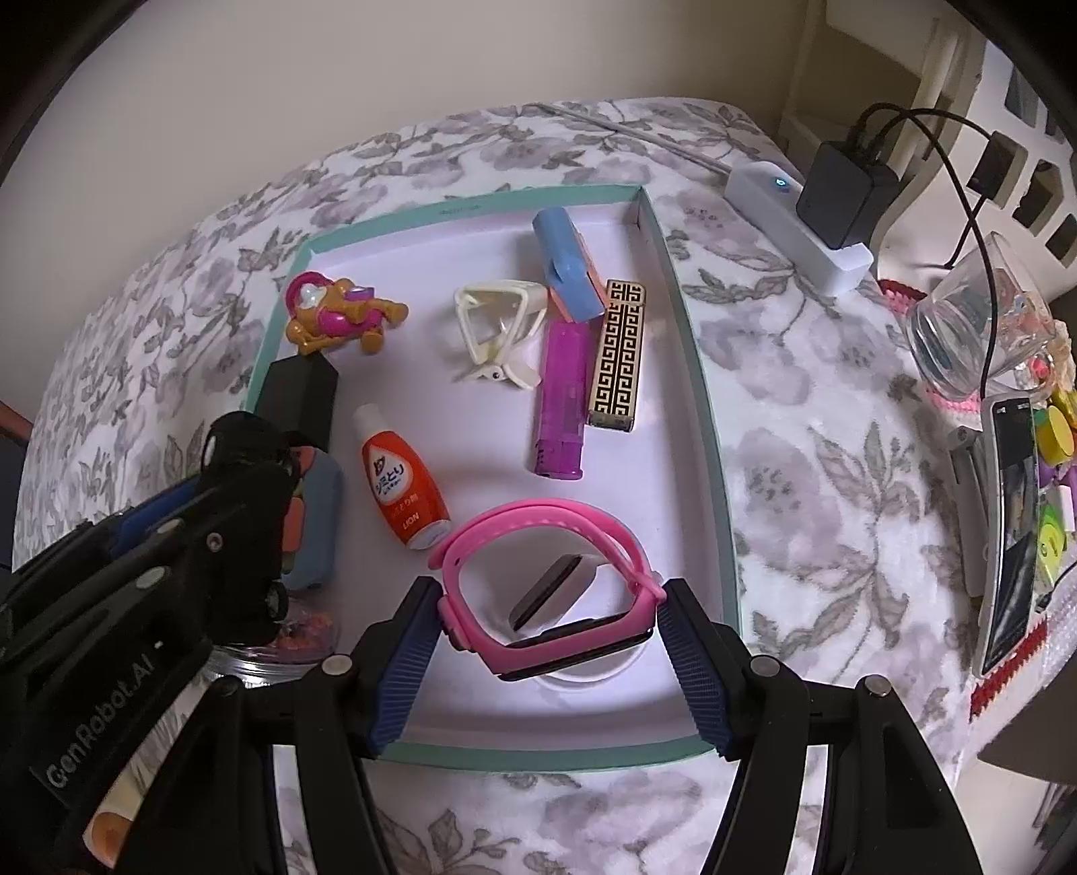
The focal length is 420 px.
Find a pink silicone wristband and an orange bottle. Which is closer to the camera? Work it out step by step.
Pink silicone wristband: pixel (607, 533), depth ≈ 11.6 cm
Orange bottle: pixel (409, 499), depth ≈ 16.3 cm
Comparison: 11.6 < 16.3
Closer to the camera: pink silicone wristband
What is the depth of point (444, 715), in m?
0.155
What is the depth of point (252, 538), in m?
0.094
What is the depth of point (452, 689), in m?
0.159
